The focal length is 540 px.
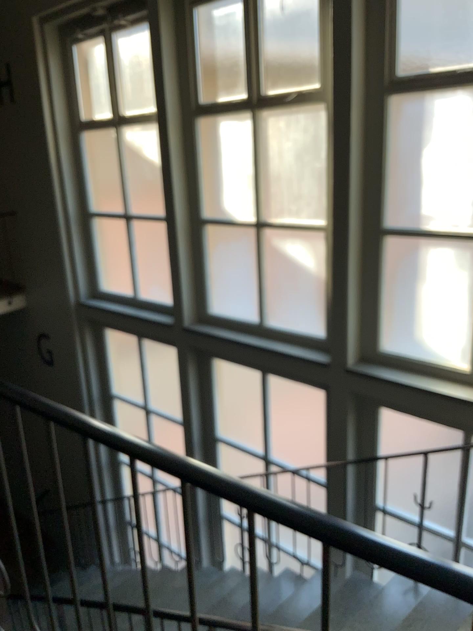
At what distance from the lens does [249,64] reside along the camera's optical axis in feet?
12.6

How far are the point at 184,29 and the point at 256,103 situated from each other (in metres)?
0.98

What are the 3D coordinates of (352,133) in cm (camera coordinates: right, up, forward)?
(71, 111, 331)

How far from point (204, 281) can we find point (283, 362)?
1.13 meters

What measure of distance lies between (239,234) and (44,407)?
3.41m

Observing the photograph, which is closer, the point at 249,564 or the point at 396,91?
the point at 249,564

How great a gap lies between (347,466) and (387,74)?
259 centimetres

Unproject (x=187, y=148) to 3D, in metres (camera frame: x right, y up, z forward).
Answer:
(-0.41, 1.36, 4.40)

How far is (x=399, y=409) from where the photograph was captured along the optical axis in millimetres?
3479

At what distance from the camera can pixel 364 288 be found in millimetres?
3588

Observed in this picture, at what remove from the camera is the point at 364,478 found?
152 inches

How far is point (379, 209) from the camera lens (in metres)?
3.46

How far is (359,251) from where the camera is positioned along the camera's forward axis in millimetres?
3523

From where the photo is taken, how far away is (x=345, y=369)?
3693 mm

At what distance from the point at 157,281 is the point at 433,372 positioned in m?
2.58

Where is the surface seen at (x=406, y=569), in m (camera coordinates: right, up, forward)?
(0.22, -0.33, 0.69)

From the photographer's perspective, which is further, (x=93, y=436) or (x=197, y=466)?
(x=93, y=436)

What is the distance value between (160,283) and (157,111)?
1481 mm

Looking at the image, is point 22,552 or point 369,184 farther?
point 369,184

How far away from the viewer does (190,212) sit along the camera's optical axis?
4508 millimetres

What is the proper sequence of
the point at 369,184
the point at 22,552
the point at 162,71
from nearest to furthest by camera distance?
the point at 22,552 < the point at 369,184 < the point at 162,71

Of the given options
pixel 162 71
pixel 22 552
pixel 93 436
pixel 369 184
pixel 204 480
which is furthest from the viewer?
pixel 162 71

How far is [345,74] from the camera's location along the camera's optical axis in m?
3.22
